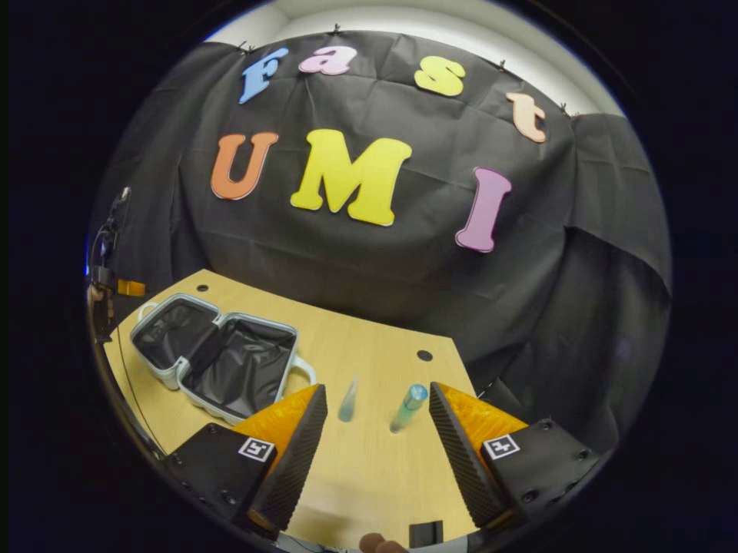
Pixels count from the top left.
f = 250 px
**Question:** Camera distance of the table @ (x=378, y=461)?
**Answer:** 12.5 inches from the camera.

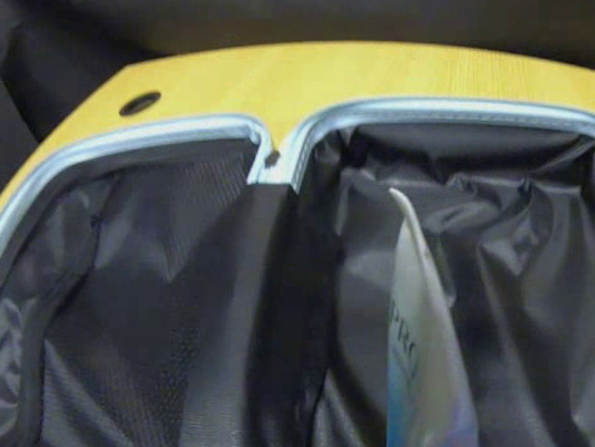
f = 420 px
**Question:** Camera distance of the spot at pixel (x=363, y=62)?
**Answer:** 17.9 inches from the camera.

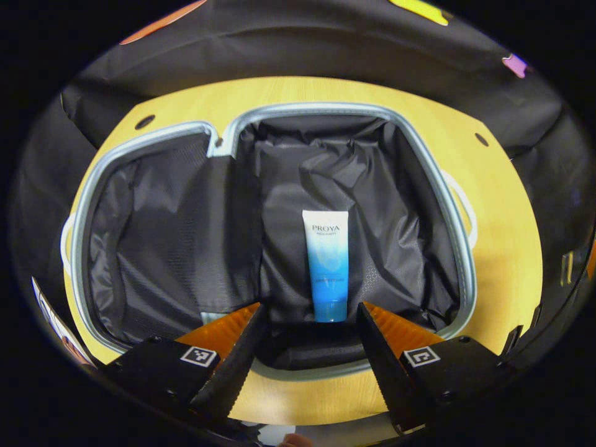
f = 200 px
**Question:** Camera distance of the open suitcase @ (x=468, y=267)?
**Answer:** 5.3 inches from the camera.

